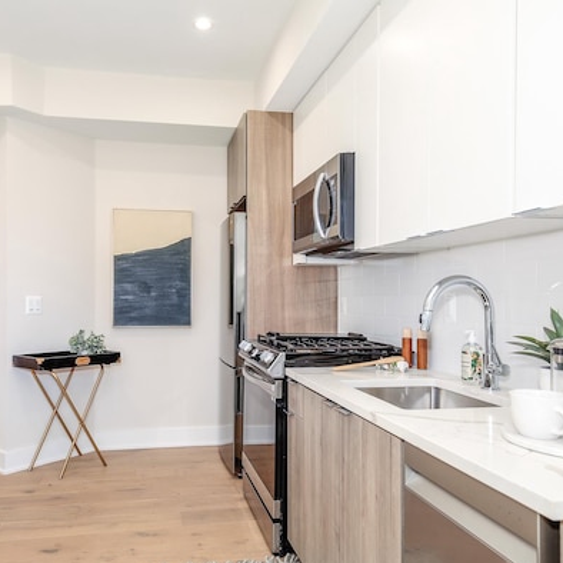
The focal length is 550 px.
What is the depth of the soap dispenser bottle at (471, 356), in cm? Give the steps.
Endpoints: (472, 331), (470, 381)
True span ≈ 17.7 cm
Span in pixels = √((472 − 470)² + (381 − 331)²) = 50 px
Distance = focal length × true span ÷ span in pixels = 550 × 17.7 ÷ 50 = 194.7 cm
